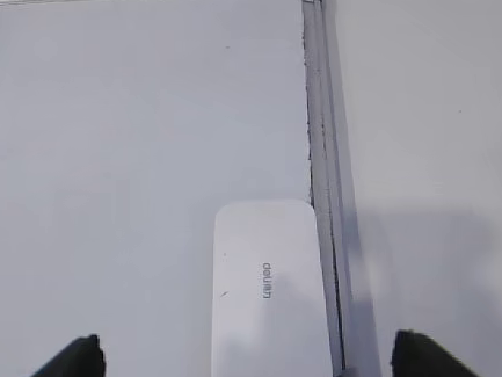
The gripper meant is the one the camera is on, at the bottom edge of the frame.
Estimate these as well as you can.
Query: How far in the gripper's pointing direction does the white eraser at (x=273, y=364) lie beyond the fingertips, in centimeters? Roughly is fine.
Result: 14cm ahead.
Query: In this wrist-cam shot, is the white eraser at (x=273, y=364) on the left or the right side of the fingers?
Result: I'm going with right.
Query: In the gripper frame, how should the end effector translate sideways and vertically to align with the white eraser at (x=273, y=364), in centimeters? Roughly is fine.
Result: Move 2cm to the right and 10cm down.
